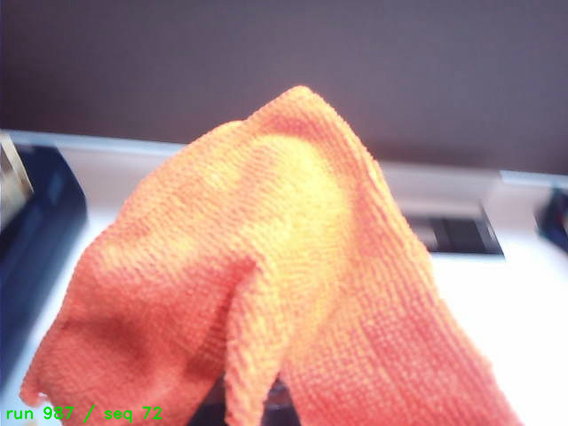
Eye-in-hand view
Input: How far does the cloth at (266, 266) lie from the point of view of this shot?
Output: around 10.3 centimeters
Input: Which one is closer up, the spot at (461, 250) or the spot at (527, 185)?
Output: the spot at (461, 250)
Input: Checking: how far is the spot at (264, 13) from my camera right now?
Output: around 34.9 centimeters
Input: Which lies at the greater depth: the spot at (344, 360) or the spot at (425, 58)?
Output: the spot at (425, 58)
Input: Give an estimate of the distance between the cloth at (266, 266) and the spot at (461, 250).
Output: around 45.4 centimeters
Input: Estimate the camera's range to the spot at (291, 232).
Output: around 10.9 centimeters
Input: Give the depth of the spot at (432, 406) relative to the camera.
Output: around 10.0 centimeters
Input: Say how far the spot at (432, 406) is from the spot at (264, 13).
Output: around 33.7 centimeters
